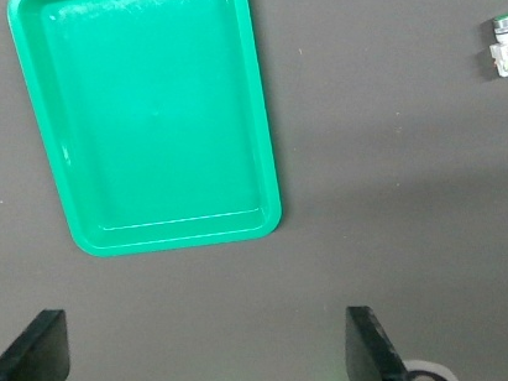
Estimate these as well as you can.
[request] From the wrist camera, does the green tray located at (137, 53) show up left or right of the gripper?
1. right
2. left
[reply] 2. left
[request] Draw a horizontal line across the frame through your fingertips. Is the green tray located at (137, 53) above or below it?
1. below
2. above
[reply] 2. above
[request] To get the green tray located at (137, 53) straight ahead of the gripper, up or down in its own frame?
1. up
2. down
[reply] 1. up
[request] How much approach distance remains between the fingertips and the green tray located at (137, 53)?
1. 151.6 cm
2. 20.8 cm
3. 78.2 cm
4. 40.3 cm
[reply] 4. 40.3 cm
